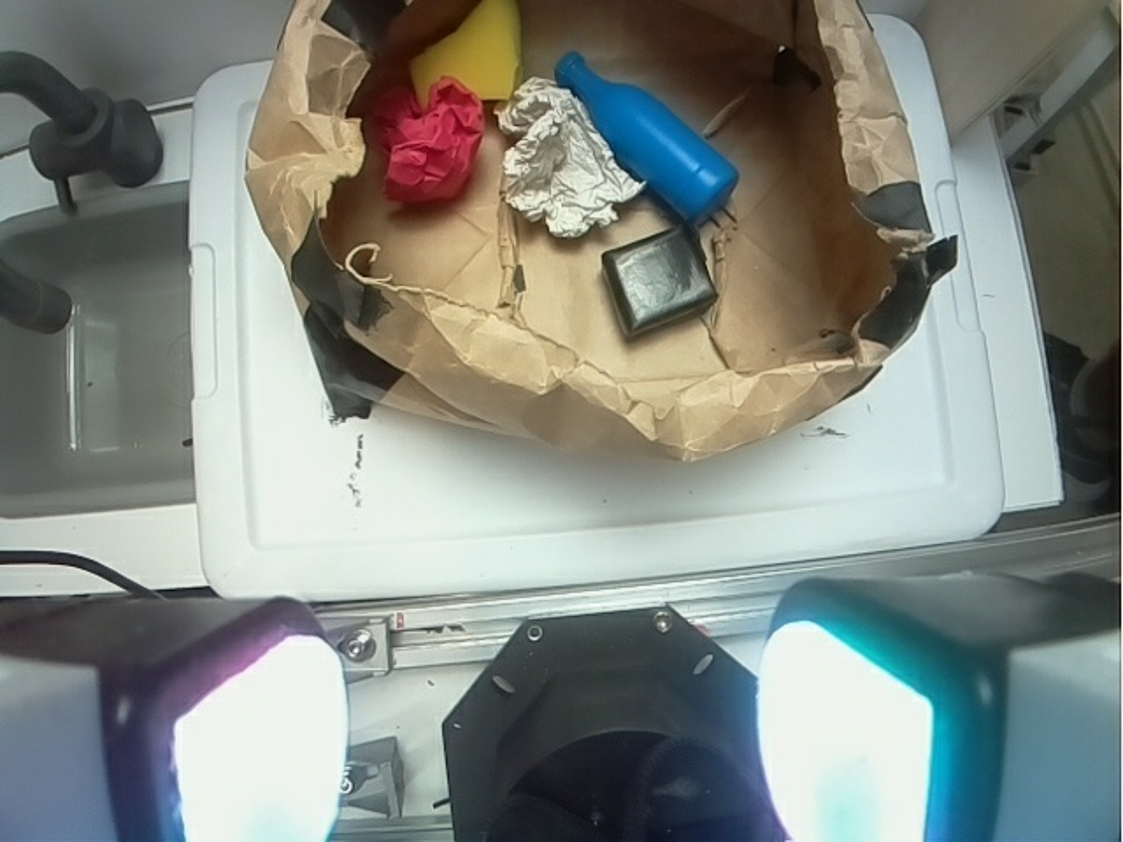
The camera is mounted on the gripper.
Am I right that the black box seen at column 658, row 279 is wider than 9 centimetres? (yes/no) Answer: no
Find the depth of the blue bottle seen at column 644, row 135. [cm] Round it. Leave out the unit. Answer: 28
